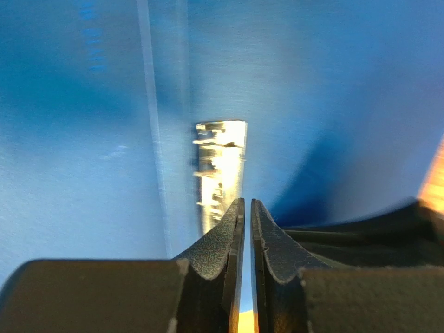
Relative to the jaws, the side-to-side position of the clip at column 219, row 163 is 20 millimetres left.
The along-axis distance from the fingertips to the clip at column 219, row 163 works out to 54 millimetres.
